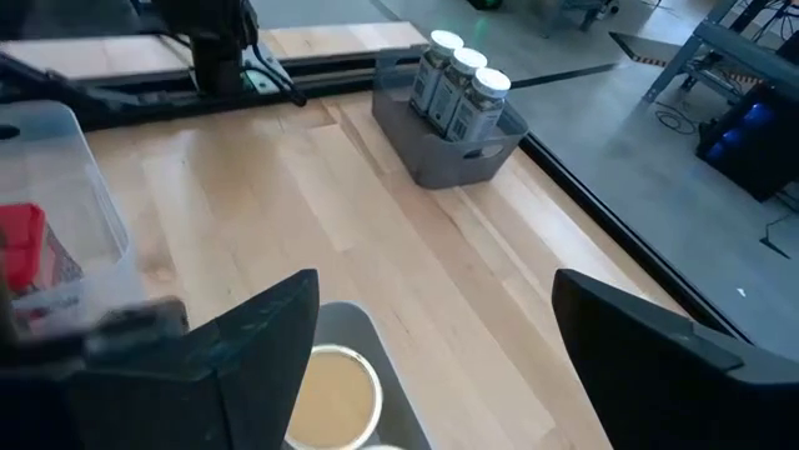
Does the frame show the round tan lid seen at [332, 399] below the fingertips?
Yes.
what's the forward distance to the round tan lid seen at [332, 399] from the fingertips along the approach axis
About 7.4 centimetres along the axis.
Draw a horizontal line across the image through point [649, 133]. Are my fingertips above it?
No.
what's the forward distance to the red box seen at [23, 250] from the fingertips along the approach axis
About 13.9 centimetres along the axis.
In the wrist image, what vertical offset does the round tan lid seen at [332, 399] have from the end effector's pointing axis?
Shift 10.7 centimetres down to line up.
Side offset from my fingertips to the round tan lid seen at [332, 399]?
Best guess: 4.6 centimetres left.
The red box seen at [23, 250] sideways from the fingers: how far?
It comes to 25.1 centimetres left.
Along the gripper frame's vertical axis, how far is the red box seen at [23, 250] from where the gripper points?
It's 5.0 centimetres down.
